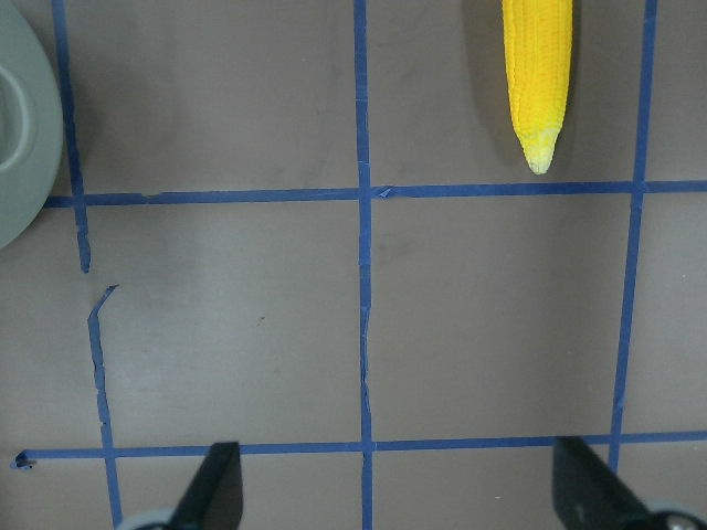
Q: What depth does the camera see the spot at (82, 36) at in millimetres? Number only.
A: 411
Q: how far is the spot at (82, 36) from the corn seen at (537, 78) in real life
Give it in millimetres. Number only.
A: 359
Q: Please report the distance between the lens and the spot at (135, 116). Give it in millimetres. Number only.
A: 424
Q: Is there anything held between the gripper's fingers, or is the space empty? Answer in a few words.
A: Empty, nothing held
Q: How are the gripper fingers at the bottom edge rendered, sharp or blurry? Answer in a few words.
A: Blurry and out of focus
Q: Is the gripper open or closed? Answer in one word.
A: Open
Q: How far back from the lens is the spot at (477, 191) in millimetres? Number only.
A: 441
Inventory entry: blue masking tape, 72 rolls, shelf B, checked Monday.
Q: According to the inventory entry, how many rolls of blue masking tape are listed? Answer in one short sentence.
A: The entry lists 72 rolls.
